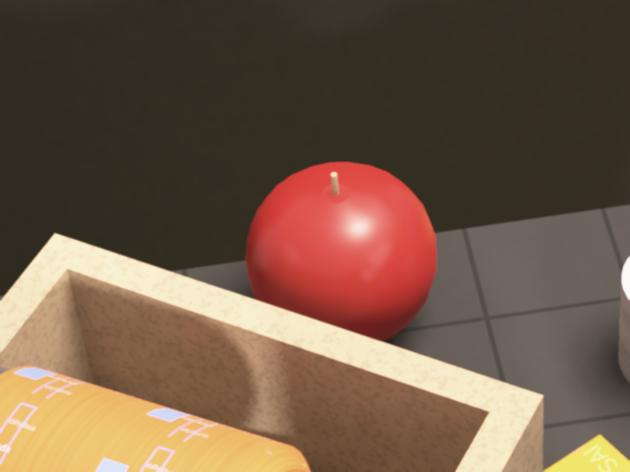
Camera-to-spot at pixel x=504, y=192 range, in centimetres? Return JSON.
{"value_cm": 130.9}

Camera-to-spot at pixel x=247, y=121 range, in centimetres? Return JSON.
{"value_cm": 124.0}

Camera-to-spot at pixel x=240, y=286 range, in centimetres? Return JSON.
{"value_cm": 87.6}

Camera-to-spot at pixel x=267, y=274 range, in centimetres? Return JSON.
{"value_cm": 81.2}

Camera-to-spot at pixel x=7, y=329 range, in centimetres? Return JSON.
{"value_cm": 76.6}

